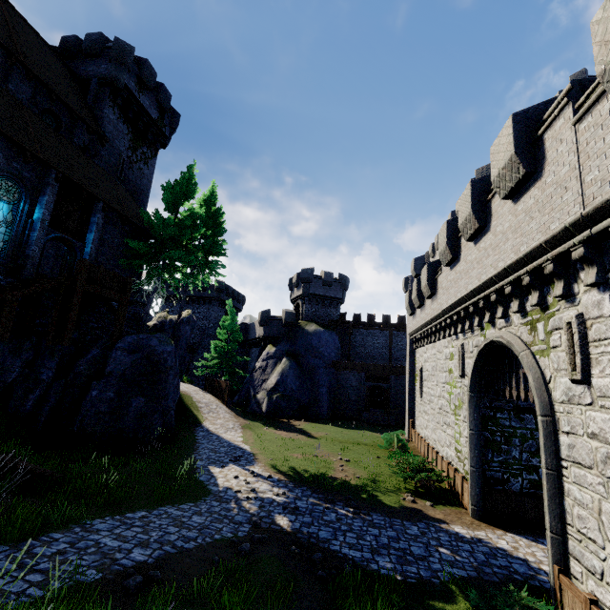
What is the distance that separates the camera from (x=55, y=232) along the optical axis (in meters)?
16.1

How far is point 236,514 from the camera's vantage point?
33.6 feet

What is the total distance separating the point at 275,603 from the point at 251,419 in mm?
20576

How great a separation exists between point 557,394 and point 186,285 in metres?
24.2

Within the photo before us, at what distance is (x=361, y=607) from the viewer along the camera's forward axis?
6297 millimetres

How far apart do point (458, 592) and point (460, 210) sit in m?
11.8

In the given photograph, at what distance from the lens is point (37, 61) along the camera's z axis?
18.3 meters

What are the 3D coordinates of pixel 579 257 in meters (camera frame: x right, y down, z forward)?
(5.73, -0.98, 6.36)

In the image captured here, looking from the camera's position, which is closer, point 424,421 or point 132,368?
point 132,368

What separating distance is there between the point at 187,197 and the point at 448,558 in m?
23.7

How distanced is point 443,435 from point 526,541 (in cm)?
623

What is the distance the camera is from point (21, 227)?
14.5 metres

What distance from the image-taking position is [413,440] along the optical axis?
23.1 metres

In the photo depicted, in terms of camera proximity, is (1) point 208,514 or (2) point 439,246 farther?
(2) point 439,246

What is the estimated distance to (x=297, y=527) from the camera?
9797 mm

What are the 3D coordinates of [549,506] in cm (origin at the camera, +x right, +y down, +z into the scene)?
(571, 471, 712)

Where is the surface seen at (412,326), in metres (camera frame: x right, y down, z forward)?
(8.44, 1.69, 24.02)

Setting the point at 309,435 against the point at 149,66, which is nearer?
the point at 309,435

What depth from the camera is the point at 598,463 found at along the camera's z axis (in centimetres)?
605

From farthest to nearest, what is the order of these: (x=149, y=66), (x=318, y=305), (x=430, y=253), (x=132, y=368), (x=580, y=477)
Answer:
(x=430, y=253) → (x=318, y=305) → (x=149, y=66) → (x=132, y=368) → (x=580, y=477)

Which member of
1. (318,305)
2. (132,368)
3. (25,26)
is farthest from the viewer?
(318,305)

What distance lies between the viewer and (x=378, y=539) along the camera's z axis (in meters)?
9.46

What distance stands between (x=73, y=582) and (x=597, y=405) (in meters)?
10.4
